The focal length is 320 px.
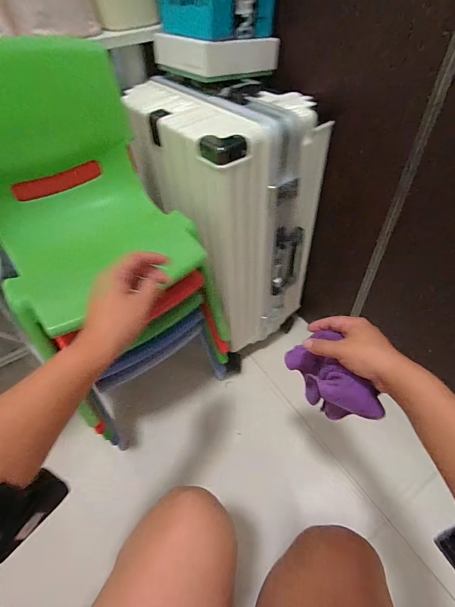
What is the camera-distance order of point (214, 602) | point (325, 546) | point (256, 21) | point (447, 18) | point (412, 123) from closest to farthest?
1. point (214, 602)
2. point (325, 546)
3. point (447, 18)
4. point (412, 123)
5. point (256, 21)

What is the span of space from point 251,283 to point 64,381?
523mm

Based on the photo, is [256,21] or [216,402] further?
[216,402]

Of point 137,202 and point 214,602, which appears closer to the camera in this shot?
point 214,602

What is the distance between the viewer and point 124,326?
0.315m

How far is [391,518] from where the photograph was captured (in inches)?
28.35

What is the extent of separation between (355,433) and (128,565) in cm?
65.8

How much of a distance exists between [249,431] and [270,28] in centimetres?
91.8

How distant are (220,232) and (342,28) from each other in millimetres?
397

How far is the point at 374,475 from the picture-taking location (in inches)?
30.28

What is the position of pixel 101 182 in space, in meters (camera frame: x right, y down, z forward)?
(-0.245, -0.235, 0.621)

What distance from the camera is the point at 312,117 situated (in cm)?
56.5

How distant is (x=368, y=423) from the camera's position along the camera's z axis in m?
0.817

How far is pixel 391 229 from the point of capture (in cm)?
61.4

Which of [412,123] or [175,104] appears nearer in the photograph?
[412,123]

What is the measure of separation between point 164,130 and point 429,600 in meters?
1.036

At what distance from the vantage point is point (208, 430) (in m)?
0.876

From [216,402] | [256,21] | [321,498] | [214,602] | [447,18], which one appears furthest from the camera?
[216,402]

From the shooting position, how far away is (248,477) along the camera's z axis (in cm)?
83.8

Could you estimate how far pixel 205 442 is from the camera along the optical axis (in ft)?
2.826

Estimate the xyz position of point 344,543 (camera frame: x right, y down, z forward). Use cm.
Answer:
(13.1, 27.0, 35.8)

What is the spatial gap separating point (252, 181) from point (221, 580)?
0.546 meters

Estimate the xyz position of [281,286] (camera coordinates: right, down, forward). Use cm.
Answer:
(13.6, -4.3, 81.2)
